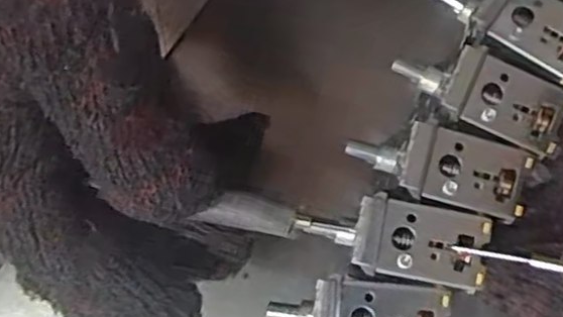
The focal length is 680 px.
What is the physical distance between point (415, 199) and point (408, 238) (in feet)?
0.038

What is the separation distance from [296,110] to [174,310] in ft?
0.547

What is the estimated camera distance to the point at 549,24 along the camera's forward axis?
0.211 m

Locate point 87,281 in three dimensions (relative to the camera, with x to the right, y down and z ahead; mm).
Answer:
(-52, 33, 186)

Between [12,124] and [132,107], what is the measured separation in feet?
0.112

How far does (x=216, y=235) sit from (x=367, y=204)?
0.153 feet

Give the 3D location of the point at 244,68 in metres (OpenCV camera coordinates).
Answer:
(-0.017, -0.043, 0.324)

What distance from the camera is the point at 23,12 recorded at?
18.6 cm

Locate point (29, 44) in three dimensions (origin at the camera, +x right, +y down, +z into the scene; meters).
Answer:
(-0.068, -0.031, 0.184)

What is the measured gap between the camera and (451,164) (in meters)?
0.201

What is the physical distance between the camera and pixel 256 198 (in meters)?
0.204

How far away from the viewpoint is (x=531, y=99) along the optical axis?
20.6 cm

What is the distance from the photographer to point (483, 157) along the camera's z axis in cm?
20.3

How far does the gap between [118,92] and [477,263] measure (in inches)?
4.41

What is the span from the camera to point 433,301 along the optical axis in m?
0.195

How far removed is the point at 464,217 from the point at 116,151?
0.101 m

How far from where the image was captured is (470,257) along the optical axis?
0.645 feet

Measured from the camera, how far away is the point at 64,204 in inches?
7.59
